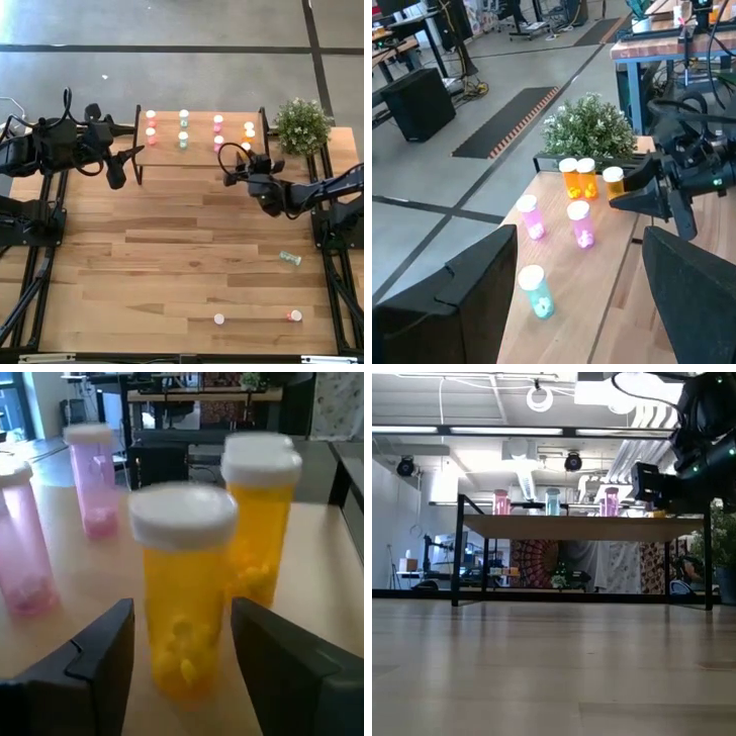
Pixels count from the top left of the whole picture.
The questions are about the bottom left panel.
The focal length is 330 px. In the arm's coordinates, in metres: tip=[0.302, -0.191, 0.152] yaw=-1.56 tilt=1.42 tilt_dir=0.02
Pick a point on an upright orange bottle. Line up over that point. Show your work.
Upright orange bottle: at (180, 590)
Where the gripper would land: (188, 610)
Error right in the picture ~ -0.003 m
Error up in the picture ~ -0.018 m, after correcting for the viewing angle (in raw pixels, the point is above the landing spot)
Picture right, in the arm's axes = (cos(yaw), sin(yaw)) = (cos(-1.56), sin(-1.56)) = (0.011, -1.000)
Picture up, in the arm's axes = (-sin(yaw), cos(yaw)) = (1.000, 0.011)
Move = error right * picture right + error up * picture up = -0.003 * (0.011, -1.000) + (-0.018) * (1.000, 0.011) = (-0.018, 0.003) m
Goal = tip + move = (0.302, -0.191) + (-0.018, 0.003) = (0.284, -0.188) m
Length of the move = sqrt((-0.018)**2 + 0.003**2) = 0.018 m
Lined up before the move (within 0.02 m)? 0.018 < 0.02, so yes
